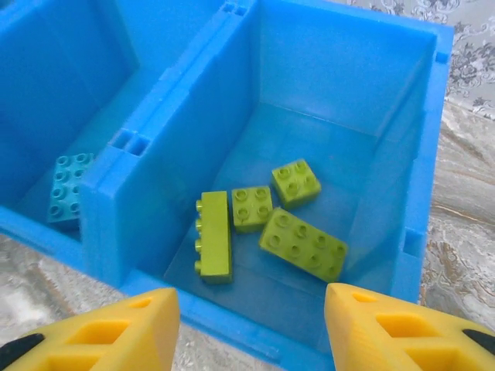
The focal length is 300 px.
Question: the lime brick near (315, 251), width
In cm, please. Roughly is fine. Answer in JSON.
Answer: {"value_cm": 3}

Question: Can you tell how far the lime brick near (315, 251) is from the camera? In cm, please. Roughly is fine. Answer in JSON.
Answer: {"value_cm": 22}

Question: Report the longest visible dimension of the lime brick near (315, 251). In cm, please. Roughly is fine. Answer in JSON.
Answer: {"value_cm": 6}

